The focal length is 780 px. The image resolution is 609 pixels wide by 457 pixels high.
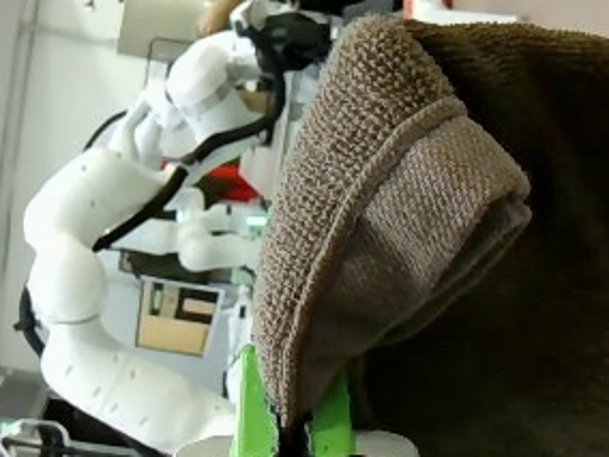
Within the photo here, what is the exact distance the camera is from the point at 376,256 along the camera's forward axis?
12.9cm

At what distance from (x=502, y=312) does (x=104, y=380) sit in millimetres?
973

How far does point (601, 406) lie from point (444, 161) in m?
0.077

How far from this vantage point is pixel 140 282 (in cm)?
322.3

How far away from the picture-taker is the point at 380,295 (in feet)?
0.428

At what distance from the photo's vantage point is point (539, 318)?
16.2 centimetres

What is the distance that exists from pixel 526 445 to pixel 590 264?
4.1 centimetres

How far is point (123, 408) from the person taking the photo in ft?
3.469

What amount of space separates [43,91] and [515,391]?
6.028 meters

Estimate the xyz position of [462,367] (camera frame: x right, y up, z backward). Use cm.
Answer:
(3.3, -3.0, -16.1)

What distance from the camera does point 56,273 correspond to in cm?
107.4

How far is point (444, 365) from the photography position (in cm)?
16.1

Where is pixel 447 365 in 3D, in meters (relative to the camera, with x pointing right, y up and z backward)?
(0.030, -0.029, -0.161)

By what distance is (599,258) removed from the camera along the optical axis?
0.160 meters
